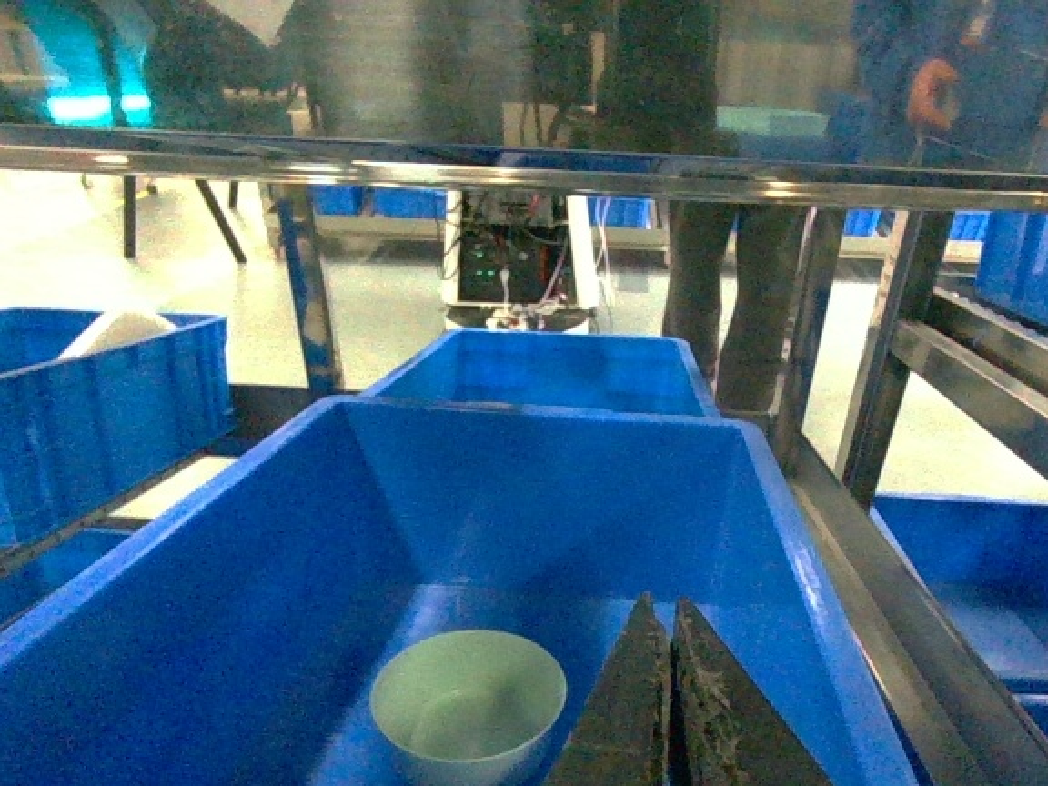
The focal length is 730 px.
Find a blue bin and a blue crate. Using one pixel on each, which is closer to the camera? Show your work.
Blue bin: at (624, 373), depth: about 100.3 cm
Blue crate: at (370, 517), depth: about 62.1 cm
Compare the depths: 62.1 < 100.3
Closer: blue crate
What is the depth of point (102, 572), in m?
0.34
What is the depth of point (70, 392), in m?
0.73
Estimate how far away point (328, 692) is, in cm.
50.6
